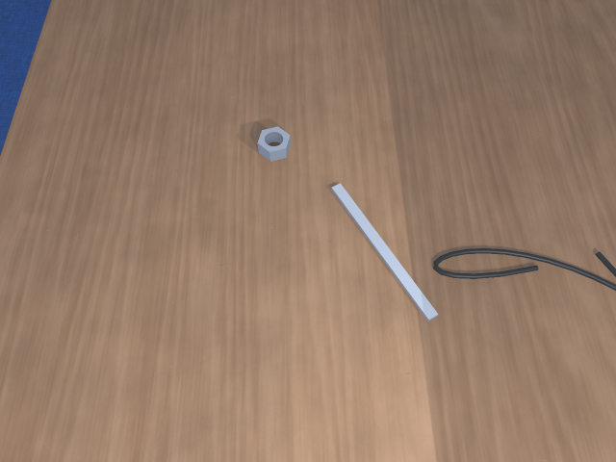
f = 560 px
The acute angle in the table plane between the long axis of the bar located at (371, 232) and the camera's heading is 31°.
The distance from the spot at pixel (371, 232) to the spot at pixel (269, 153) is 14 centimetres.
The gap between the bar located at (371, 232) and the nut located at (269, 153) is 6 centimetres.
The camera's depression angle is 59°.
